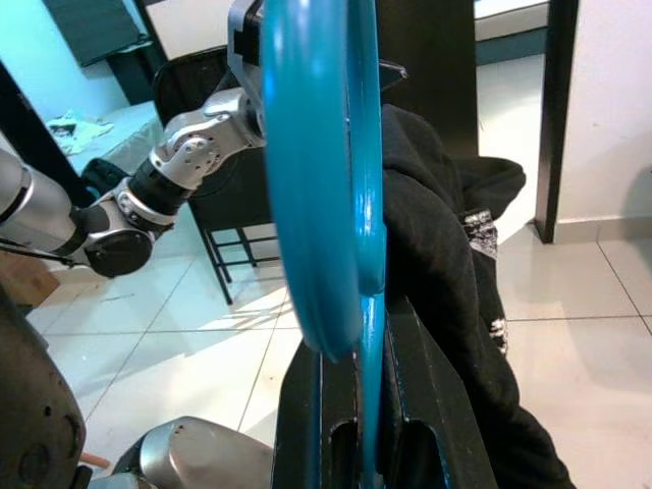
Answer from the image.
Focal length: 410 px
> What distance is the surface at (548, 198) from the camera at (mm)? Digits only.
1142
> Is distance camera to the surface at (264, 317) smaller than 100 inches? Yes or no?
Yes
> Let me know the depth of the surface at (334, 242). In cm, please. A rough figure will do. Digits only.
6
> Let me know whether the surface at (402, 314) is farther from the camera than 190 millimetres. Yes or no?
No
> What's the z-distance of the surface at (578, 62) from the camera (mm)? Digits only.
967
